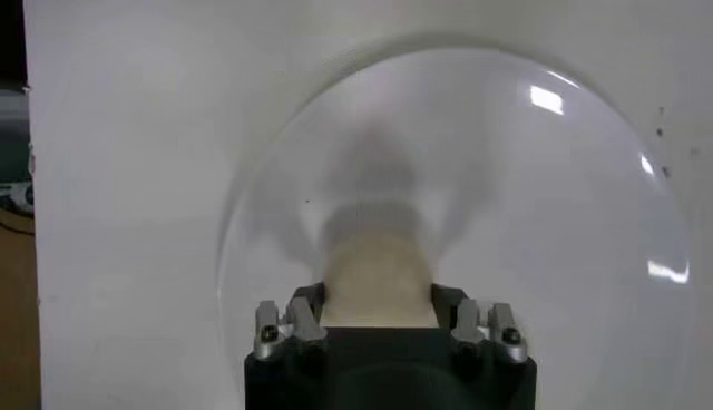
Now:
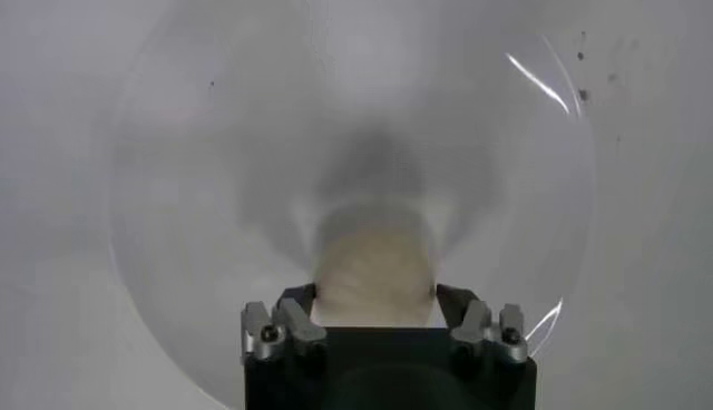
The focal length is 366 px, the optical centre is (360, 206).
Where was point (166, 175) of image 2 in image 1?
[269, 290]
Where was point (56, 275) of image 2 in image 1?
[172, 386]
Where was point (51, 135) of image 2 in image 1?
[160, 256]
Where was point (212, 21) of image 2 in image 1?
[306, 143]
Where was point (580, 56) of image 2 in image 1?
[660, 132]
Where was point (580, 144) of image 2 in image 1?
[669, 230]
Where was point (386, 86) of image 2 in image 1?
[470, 184]
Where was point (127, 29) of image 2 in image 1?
[222, 149]
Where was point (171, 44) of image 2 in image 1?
[269, 169]
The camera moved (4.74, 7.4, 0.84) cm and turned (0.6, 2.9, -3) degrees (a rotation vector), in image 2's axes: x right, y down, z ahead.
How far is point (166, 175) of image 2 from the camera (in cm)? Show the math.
Match in image 1: (269, 290)
Lens distortion: small
Without the rotation = (269, 290) rotated by (-0.6, -2.9, 3) degrees = (244, 290)
Parallax in y = 290 - 175 = 115 px
Pixels from centre = 290 - 206 = 84 px
Depth = (focal length × move down - pixels from centre × move ahead) / parallax = (366 × 7.4 - 84 × 0.84) / 115 = (2708.4 - 70.56) / 115 = 2637.84 / 115 = 22.9 cm
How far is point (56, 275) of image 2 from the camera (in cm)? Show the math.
Match in image 1: (172, 386)
Lens distortion: small
Without the rotation = (172, 386) rotated by (-0.6, -2.9, 3) degrees = (137, 385)
Parallax in y = 385 - 275 = 110 px
Pixels from centre = 385 - 206 = 179 px
Depth = (focal length × move down - pixels from centre × move ahead) / parallax = (366 × 7.4 - 179 × 0.84) / 110 = (2708.4 - 150.36) / 110 = 2558.04 / 110 = 23.3 cm
